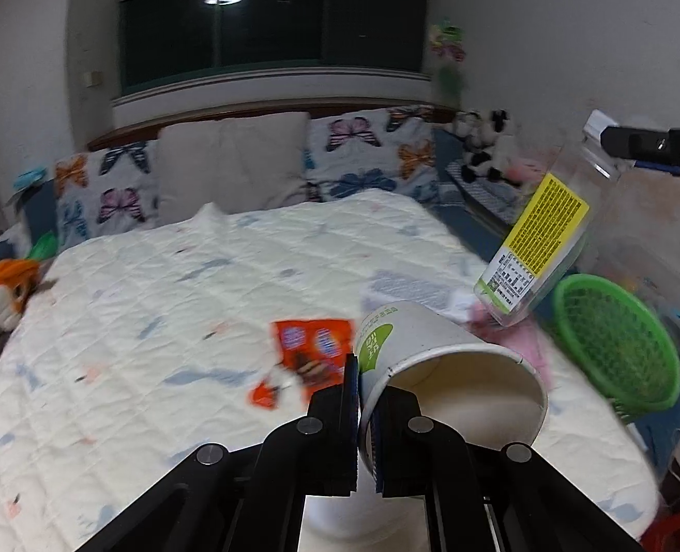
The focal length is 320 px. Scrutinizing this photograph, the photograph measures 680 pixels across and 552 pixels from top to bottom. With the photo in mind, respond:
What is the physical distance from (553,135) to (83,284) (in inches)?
61.76

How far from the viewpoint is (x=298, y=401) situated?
272 mm

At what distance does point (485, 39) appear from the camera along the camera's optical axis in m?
1.198

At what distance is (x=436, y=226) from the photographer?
553mm

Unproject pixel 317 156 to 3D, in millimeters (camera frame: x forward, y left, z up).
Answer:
(1154, 88, 453)

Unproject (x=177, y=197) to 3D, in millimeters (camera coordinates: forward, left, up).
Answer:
(1063, 615, 298)

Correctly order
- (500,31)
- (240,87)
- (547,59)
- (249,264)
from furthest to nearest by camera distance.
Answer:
(240,87)
(500,31)
(547,59)
(249,264)

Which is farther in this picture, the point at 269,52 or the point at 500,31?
the point at 269,52

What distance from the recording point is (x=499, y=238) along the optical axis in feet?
3.899

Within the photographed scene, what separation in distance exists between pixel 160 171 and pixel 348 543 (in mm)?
1259

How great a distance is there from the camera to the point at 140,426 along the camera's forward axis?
0.778ft

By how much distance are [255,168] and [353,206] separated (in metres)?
0.634

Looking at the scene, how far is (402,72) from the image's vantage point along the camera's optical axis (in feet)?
5.871

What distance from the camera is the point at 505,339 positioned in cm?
28.7

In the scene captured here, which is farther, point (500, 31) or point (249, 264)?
point (500, 31)

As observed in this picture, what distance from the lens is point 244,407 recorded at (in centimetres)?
26.5

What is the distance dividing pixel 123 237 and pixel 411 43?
2.153m

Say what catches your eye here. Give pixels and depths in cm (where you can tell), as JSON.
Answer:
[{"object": "green basket", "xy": [618, 341], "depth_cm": 41.1}, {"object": "white paper cup", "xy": [442, 377]}, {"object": "orange wrapper", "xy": [313, 351], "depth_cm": 30.4}, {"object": "quilted bed", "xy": [163, 305], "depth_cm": 37.9}]
